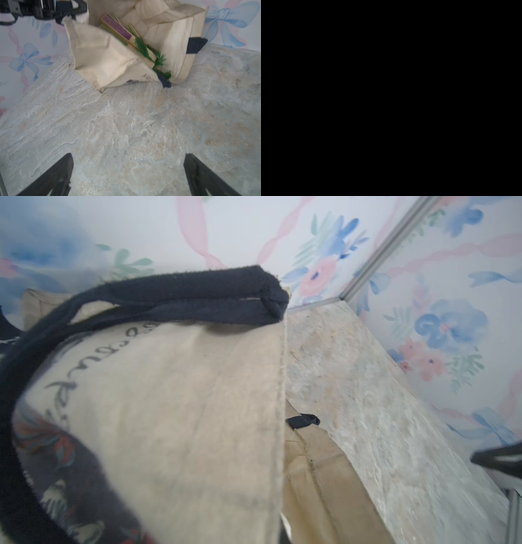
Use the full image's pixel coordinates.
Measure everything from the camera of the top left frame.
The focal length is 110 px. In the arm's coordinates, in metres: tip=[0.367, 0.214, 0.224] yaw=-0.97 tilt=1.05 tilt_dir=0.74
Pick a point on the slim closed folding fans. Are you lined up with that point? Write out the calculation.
Slim closed folding fans: at (116, 29)
Spot straight below the gripper: (155, 168)
Offset right in the image: about -0.057 m
Offset up in the image: about 0.289 m
Image right, in the arm's axes = (cos(yaw), sin(yaw)) = (cos(-0.97), sin(-0.97)) = (0.565, -0.825)
Image up, in the arm's axes = (-sin(yaw), cos(yaw)) = (0.825, 0.565)
Move = offset right * image right + offset up * image up = -0.057 * (0.565, -0.825) + 0.289 * (0.825, 0.565) = (0.206, 0.210) m
Target = tip + move = (0.367, 0.214) + (0.206, 0.210) = (0.573, 0.424) m
Length of the move = sqrt(0.206^2 + 0.210^2) = 0.294 m
Lined up (within 0.02 m)? 0.294 >= 0.02, so no
